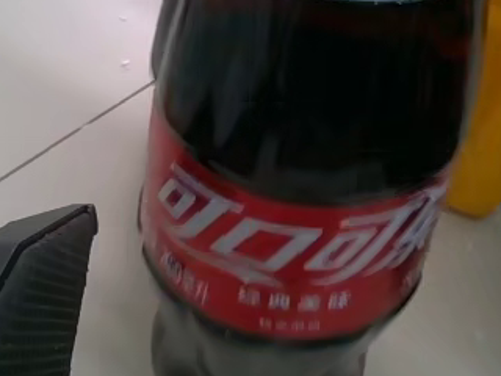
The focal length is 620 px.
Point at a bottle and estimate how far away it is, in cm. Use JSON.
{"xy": [323, 16], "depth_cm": 8.0}
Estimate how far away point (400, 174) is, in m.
0.09
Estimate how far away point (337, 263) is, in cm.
10.0
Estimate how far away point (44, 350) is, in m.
0.08
